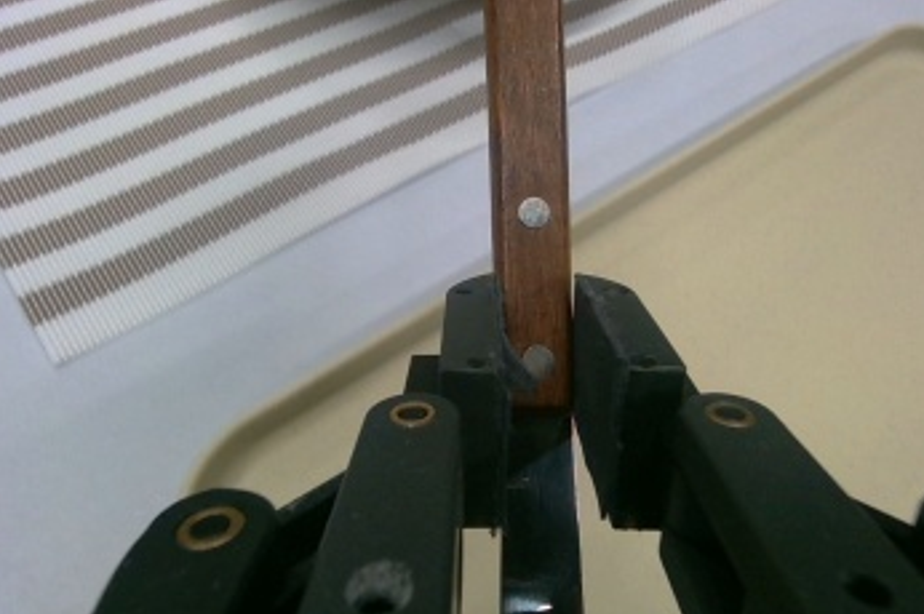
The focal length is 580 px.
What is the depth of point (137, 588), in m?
0.051
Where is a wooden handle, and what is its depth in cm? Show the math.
Pixel: (543, 217)
Endpoints: (494, 205), (566, 202)
Size in the image = sqrt((566 - 494)^2 + (205 - 202)^2) = 72 px
Actual size: about 1.3 cm
Depth = focal length * actual size / size in the image = 580 * 1.3 / 72 = 10.5 cm
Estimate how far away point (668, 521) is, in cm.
7.6
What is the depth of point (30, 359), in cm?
16.9
